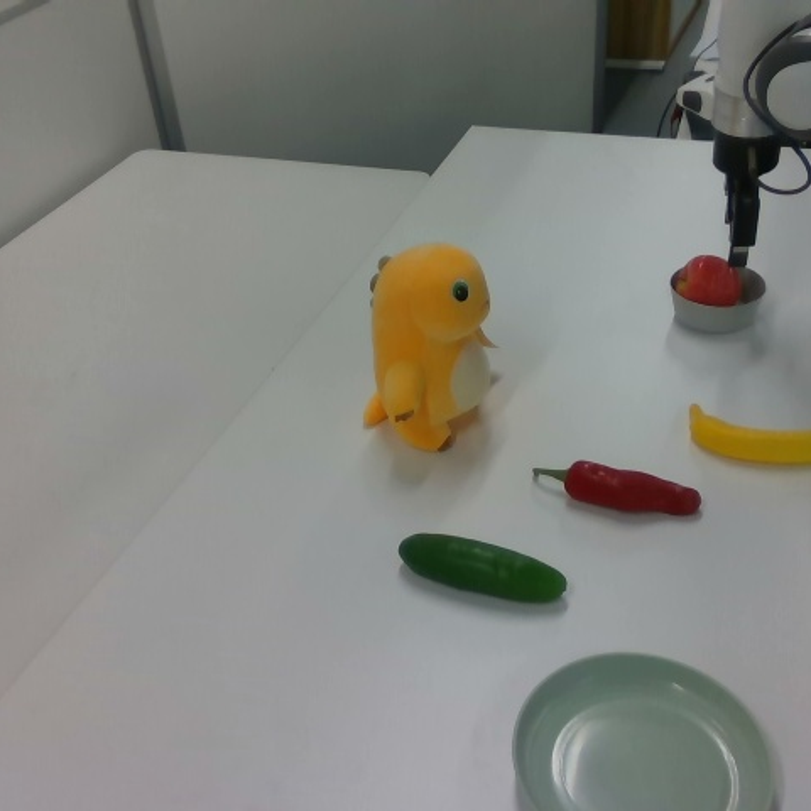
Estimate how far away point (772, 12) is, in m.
1.045
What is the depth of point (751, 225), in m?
1.188
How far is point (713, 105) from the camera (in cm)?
115.3
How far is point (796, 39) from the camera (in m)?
0.999
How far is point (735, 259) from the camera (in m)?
1.241
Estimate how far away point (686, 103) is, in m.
1.196
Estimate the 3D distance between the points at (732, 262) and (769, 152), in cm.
14.3
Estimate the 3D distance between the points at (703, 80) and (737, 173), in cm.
11.6
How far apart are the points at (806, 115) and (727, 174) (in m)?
0.201
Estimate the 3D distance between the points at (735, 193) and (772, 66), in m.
0.220
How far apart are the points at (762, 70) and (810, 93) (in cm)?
6.0
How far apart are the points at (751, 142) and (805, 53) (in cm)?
21.0
